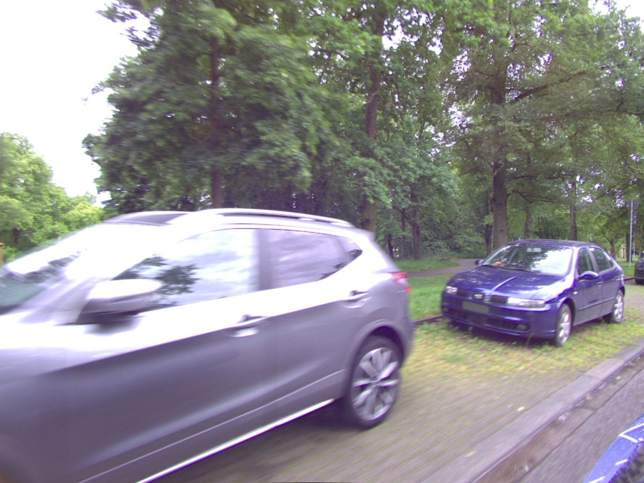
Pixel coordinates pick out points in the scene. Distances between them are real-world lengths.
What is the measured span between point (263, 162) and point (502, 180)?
16.8m

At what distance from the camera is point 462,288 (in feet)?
20.0

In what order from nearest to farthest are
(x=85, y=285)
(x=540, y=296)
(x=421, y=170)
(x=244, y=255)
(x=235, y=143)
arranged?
(x=244, y=255) < (x=85, y=285) < (x=540, y=296) < (x=235, y=143) < (x=421, y=170)

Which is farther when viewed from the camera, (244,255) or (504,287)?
(504,287)

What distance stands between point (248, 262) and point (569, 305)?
16.6 ft

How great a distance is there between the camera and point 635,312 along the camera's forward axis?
26.7ft

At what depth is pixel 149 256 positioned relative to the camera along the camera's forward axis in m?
2.01

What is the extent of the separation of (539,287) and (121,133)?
791cm

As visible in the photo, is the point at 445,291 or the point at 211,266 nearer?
the point at 211,266

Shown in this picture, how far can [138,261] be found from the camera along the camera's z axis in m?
1.93

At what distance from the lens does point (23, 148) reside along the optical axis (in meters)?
41.0

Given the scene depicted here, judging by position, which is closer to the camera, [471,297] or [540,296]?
[540,296]

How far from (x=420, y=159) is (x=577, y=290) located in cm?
819

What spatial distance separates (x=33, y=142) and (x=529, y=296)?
168 feet

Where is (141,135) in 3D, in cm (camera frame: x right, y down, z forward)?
(-326, -184, 710)

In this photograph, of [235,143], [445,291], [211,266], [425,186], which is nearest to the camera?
[211,266]

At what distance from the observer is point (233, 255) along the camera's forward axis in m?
2.26

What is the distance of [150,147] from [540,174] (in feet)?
47.8

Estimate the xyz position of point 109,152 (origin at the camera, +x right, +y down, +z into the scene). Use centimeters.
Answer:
(-411, -164, 756)

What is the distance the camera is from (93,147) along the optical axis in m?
7.72

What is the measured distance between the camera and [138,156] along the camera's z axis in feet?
24.2

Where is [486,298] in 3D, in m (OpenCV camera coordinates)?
(2.35, 0.79, 5.81)

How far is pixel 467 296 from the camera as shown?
593 cm
